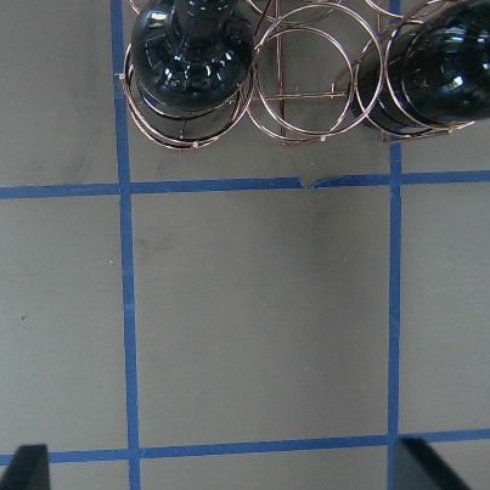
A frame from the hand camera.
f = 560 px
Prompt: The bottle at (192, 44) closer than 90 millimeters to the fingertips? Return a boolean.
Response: False

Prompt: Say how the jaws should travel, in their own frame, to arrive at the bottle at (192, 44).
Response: Left by 4 millimeters / up by 150 millimeters / forward by 143 millimeters

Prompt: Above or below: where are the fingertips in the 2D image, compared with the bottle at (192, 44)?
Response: Below

